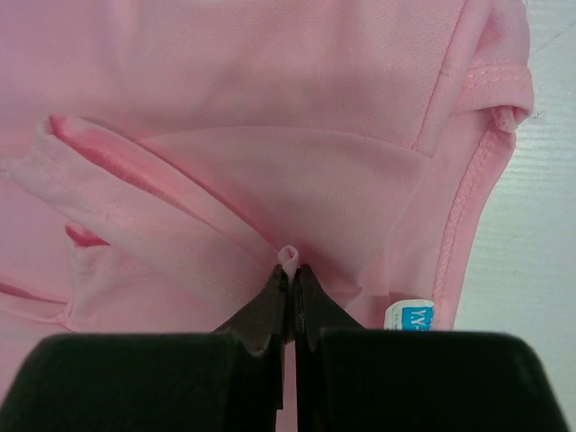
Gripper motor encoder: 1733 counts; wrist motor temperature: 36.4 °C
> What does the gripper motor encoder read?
1733 counts
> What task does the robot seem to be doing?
It seems to be gripping and handling a piece of soft cloth, perhaps to fold or move it.
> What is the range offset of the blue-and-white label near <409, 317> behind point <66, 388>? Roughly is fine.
124 mm.
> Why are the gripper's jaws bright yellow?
The gripper's jaws aren't yellow; they are black.
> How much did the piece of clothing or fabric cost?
The photo can't show what the fabric cost.
